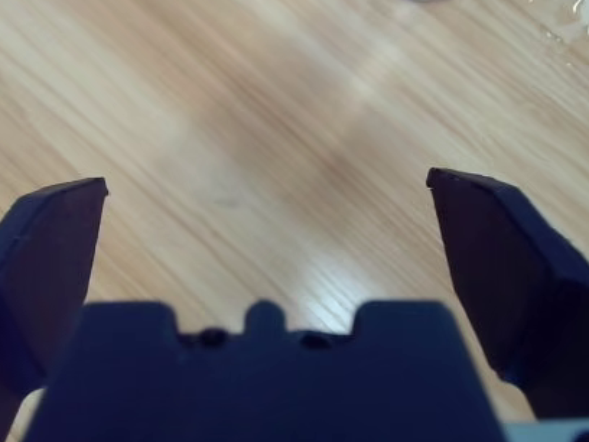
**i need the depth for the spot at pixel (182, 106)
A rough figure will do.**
around 10 inches

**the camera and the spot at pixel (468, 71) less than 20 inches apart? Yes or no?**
yes

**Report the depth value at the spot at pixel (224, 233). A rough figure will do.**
around 10 inches

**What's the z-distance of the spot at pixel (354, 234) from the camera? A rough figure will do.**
around 10 inches

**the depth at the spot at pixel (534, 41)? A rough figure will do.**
around 10 inches

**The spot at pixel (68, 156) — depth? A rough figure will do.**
around 10 inches

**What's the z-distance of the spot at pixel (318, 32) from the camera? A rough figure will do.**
around 10 inches

